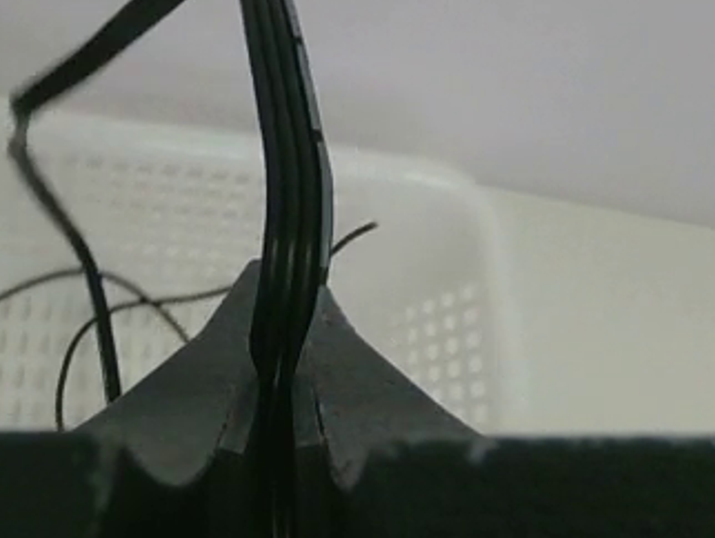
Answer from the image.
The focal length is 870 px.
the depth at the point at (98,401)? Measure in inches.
Approx. 16.2 inches.

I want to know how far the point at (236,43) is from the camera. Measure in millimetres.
Approx. 377 millimetres.

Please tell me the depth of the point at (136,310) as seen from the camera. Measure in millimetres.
Approx. 429 millimetres.

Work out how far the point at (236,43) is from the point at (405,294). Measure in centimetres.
Approx. 14.9 centimetres.

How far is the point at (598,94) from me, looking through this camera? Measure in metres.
Approx. 0.415 metres.

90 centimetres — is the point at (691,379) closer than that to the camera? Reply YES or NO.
YES.

